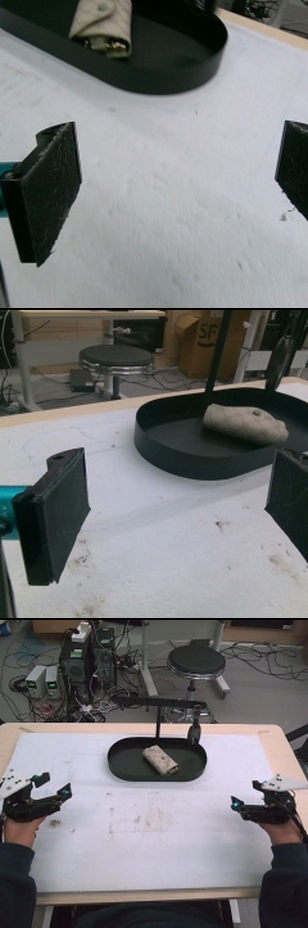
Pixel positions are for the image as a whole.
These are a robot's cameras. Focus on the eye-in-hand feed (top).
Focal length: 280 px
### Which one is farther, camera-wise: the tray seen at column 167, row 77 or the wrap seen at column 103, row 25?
The wrap

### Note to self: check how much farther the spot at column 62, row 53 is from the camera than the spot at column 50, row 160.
19.6 cm

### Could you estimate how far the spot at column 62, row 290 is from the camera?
15.2 cm

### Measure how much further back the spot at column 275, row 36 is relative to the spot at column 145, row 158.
16.1 cm

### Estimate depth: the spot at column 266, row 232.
18.3 cm

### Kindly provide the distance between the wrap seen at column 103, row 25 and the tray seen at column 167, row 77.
9.8 cm

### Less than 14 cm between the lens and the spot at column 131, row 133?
No

